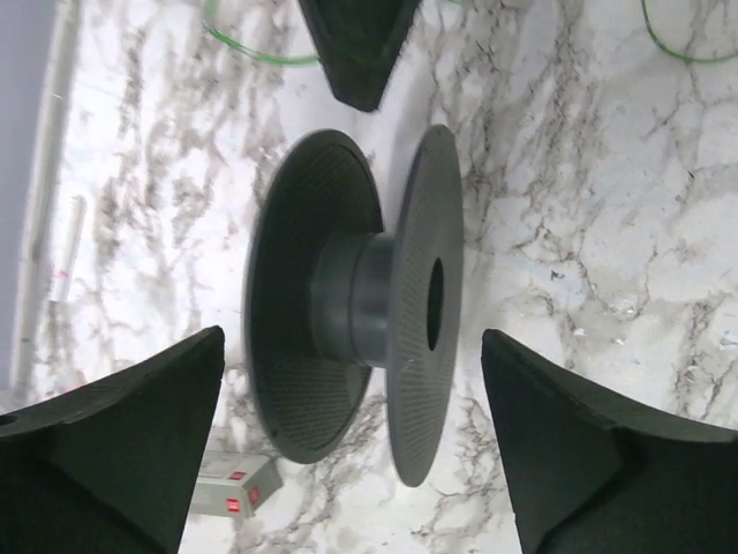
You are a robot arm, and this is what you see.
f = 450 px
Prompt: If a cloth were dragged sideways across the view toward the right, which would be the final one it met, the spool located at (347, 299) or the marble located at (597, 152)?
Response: the marble

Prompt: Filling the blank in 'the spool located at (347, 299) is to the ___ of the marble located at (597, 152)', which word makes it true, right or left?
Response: left

